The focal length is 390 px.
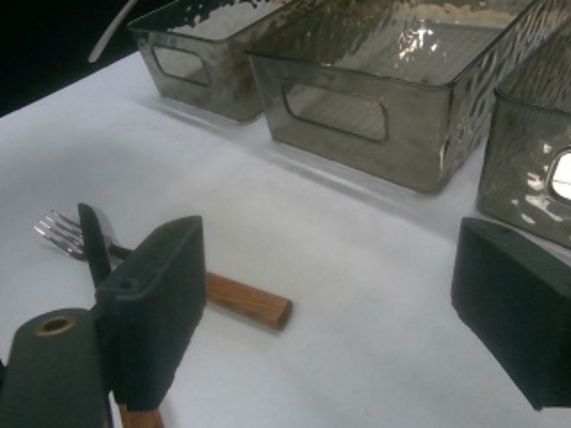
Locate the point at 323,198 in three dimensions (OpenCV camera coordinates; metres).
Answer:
(0.026, -0.010, 0.265)

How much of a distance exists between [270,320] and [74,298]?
5.31 inches

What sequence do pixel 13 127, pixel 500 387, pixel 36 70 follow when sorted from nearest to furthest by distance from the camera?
pixel 500 387, pixel 13 127, pixel 36 70

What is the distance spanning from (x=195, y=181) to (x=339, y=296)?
0.159 meters

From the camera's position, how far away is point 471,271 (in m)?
0.091

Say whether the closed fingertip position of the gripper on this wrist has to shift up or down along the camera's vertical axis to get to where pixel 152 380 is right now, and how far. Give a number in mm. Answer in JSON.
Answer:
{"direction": "down", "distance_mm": 23}

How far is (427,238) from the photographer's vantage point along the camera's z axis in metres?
0.224

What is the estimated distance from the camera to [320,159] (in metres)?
0.295

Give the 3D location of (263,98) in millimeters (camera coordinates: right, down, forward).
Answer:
(-17, -88, 298)

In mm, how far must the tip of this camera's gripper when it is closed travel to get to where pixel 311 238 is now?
131

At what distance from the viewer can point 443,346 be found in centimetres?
17.8

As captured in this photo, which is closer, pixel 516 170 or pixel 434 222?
pixel 516 170

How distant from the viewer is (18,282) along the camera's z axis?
266 millimetres

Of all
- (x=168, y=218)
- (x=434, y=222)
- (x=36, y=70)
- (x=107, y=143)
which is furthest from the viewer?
(x=36, y=70)

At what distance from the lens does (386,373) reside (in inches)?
6.89

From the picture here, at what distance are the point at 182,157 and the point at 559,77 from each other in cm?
28.2

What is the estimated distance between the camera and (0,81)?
2.841ft

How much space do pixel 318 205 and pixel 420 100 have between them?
0.093 meters

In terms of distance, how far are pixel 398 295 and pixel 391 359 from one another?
0.116 ft

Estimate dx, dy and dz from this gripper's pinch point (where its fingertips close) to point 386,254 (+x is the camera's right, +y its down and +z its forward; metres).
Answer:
(0.047, 0.017, 0.110)

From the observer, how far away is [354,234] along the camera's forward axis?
237mm

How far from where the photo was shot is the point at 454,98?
20.0 centimetres

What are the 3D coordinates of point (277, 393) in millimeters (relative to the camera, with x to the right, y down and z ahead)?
(-4, 83, 179)

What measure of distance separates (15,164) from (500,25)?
1.655ft

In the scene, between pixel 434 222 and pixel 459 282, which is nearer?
pixel 459 282

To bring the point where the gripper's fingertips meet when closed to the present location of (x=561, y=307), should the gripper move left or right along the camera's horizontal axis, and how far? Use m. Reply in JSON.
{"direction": "right", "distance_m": 0.036}

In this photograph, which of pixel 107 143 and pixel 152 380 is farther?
pixel 107 143
